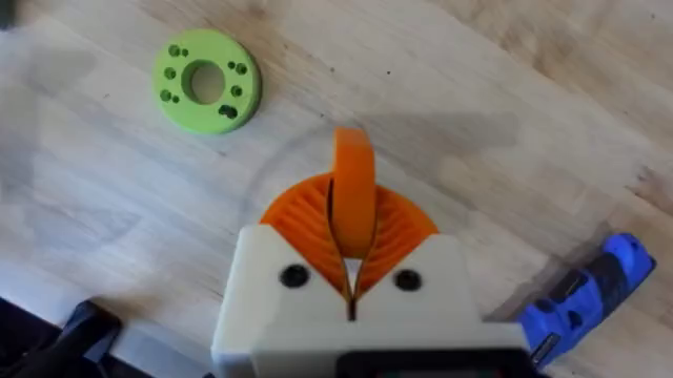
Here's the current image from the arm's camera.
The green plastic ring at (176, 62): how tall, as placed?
20 millimeters
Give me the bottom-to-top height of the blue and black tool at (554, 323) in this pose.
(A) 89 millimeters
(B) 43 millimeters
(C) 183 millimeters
(B) 43 millimeters
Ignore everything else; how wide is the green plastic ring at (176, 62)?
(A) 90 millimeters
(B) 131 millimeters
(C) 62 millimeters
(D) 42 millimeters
(A) 90 millimeters
